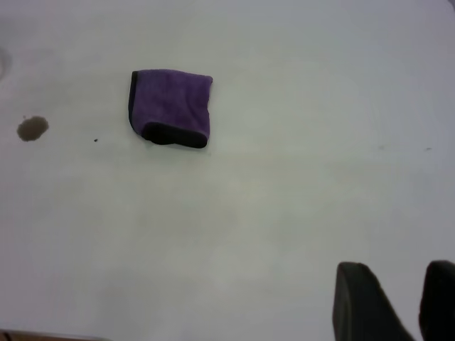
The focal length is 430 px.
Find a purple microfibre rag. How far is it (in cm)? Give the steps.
Location: (168, 111)
Edge pixels: (128, 103), (208, 111)
Span in pixels = sqrt((208 - 128)**2 + (111 - 103)**2) = 80 px
Physical span ~ 10.8 cm
Depth = focal length * physical span / span in pixels = 430 * 10.8 / 80 = 58.0 cm
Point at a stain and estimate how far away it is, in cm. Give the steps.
Location: (33, 127)
Edge pixels: (21, 139), (43, 117)
Span in pixels = sqrt((43 - 21)**2 + (139 - 117)**2) = 31 px
Physical span ~ 4.0 cm
Depth = focal length * physical span / span in pixels = 430 * 4.0 / 31 = 55.5 cm
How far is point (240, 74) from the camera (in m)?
0.62
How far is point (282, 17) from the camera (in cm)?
68.3
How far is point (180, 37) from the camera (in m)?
0.66
